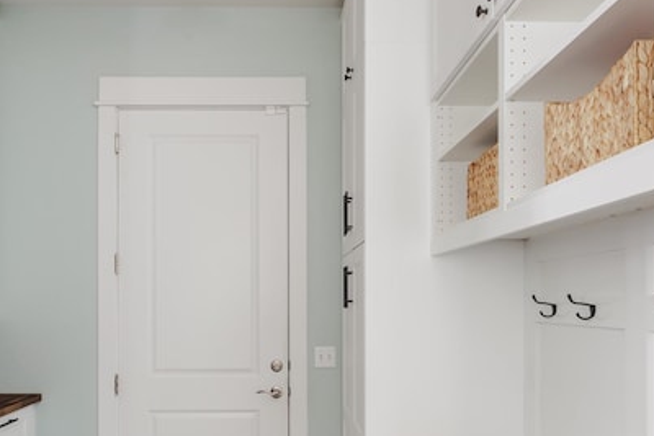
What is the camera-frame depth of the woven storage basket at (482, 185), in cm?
175.2
